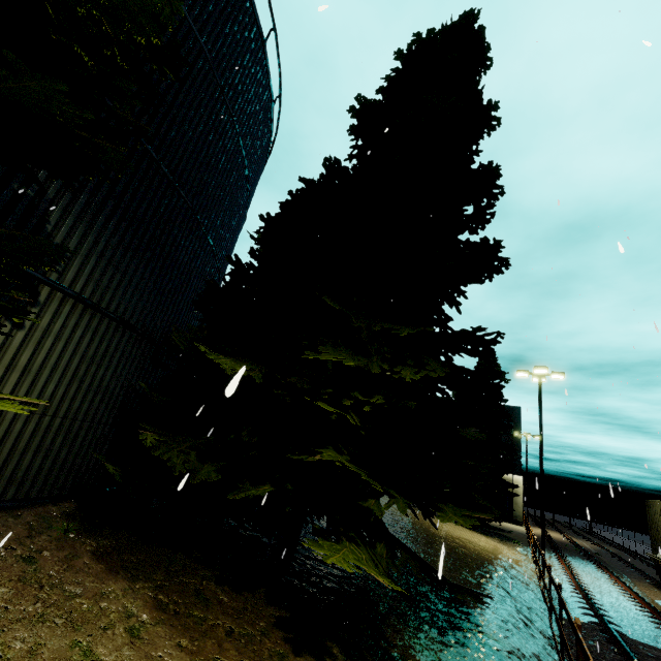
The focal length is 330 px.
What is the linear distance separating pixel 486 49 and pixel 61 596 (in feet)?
50.2

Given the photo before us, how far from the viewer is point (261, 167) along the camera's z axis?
13016 millimetres

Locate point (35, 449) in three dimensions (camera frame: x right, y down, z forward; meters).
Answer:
(-4.42, 1.79, 4.95)

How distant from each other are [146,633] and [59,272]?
15.9 ft

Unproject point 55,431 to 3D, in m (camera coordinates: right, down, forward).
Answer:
(-4.34, 1.59, 5.21)

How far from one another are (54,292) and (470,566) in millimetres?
12982

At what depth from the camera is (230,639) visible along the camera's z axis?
3.77 meters

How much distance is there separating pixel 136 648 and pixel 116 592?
0.88 metres

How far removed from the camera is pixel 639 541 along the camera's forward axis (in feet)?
204

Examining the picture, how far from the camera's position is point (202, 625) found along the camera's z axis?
3834 millimetres

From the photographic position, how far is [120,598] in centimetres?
377

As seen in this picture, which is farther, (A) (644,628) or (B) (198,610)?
(A) (644,628)

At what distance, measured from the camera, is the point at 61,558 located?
4.05 m

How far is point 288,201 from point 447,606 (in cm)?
953

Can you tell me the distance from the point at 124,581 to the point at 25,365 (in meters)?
3.21

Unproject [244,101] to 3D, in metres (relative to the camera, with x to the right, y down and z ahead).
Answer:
(-2.42, -6.41, 9.26)

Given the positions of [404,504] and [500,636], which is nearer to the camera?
[404,504]

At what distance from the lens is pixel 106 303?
5.80 metres

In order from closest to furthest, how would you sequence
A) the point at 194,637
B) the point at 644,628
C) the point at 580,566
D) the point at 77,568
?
the point at 194,637 → the point at 77,568 → the point at 644,628 → the point at 580,566

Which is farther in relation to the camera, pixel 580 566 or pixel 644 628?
pixel 580 566

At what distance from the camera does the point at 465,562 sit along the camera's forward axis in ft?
35.4

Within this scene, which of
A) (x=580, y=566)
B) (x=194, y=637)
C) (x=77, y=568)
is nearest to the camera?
(x=194, y=637)

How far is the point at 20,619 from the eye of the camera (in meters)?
3.04
